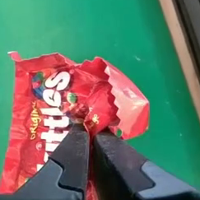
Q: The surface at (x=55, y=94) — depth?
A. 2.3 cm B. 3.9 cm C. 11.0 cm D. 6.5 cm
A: C.
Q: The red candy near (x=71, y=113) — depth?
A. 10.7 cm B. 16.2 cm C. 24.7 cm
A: A.
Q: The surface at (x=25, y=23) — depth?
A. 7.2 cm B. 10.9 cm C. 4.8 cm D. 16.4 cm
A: D.
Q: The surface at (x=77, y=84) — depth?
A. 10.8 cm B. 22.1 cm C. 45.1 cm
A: A.
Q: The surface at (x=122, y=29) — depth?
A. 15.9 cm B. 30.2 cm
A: A.
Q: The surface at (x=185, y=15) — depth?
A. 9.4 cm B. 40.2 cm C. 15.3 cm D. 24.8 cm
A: C.
